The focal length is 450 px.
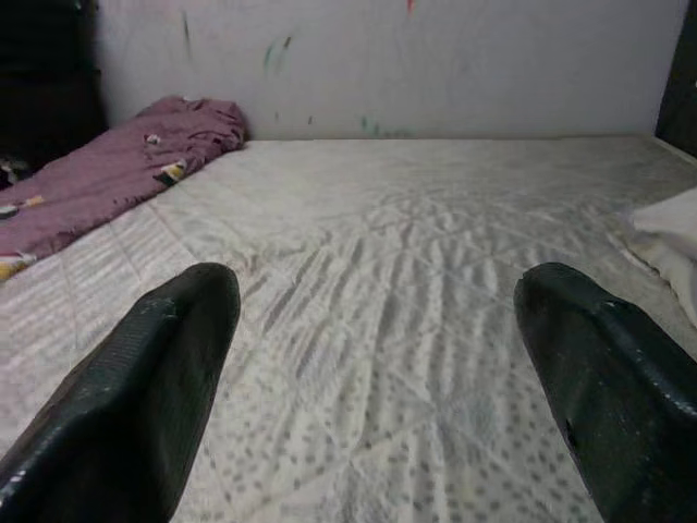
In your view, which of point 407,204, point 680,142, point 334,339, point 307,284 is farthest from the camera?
point 680,142

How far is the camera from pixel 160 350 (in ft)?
0.21

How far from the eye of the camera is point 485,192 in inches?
36.16

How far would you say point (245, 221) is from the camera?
86.1cm

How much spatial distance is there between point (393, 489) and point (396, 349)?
0.17 metres

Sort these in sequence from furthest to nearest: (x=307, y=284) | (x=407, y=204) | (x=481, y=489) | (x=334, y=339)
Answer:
(x=407, y=204), (x=307, y=284), (x=334, y=339), (x=481, y=489)

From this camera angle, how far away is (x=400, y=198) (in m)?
0.92

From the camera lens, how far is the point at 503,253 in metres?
0.68

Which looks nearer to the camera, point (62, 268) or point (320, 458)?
point (320, 458)

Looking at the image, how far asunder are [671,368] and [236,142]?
1.43 m

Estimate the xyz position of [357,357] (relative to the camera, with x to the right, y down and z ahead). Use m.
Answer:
(0.008, 0.105, 0.483)

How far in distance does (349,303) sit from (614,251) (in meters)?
0.42

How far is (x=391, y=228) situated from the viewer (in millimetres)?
789

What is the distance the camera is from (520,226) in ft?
2.52

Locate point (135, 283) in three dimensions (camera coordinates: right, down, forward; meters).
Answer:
(-0.324, 0.034, 0.670)

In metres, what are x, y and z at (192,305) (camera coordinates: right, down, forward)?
(-0.027, 0.008, 0.076)

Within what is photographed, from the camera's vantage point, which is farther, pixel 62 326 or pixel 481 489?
pixel 62 326

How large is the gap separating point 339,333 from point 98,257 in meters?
0.49

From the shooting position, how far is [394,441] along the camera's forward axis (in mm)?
382

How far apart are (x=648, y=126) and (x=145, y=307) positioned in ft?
4.91

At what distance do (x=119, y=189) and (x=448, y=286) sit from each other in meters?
0.82

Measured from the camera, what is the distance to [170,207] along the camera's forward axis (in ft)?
3.15
